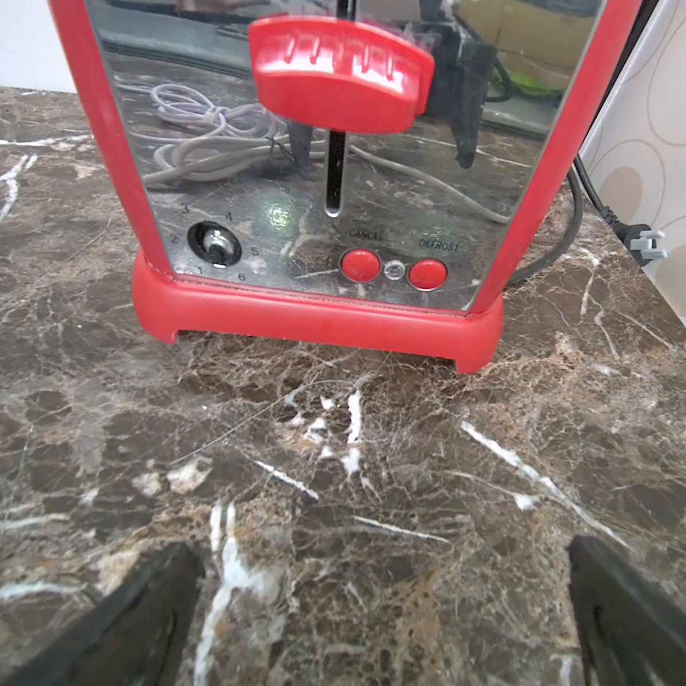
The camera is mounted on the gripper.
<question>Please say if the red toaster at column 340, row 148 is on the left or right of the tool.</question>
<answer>left</answer>
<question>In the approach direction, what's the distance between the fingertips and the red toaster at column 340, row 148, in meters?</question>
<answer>0.071</answer>
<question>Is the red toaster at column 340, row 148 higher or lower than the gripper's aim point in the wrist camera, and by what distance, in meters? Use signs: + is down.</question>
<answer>-0.084</answer>
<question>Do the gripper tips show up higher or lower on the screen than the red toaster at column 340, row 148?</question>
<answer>lower</answer>
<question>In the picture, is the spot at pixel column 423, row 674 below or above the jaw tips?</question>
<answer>below</answer>
